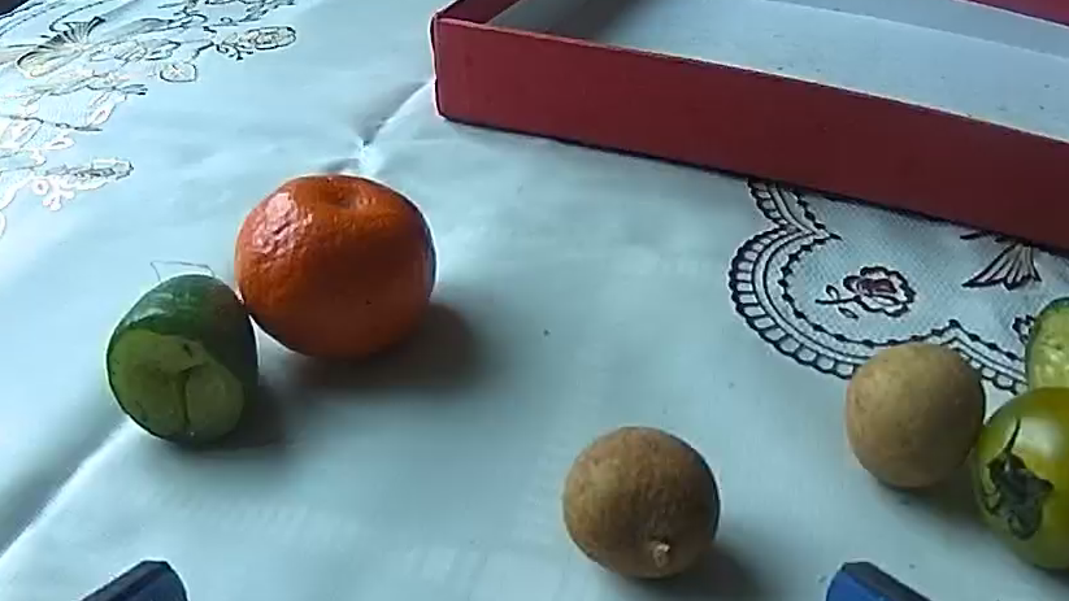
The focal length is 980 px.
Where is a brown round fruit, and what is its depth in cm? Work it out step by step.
Location: (641, 504)
Opposite edges: (561, 504), (720, 504)
Size in pixels = 720 − 561 = 159 px
True size ≈ 2.7 cm
Distance from the camera = focal length × true size / size in pixels = 980 × 2.7 / 159 = 16.6 cm
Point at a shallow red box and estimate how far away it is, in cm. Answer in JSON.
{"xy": [913, 151], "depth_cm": 24.8}
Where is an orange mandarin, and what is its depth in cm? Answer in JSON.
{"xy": [335, 264], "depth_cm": 20.2}
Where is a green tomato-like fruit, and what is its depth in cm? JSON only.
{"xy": [1060, 478], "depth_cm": 14.8}
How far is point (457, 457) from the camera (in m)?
0.191
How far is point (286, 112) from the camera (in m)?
0.325
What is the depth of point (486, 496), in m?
0.181
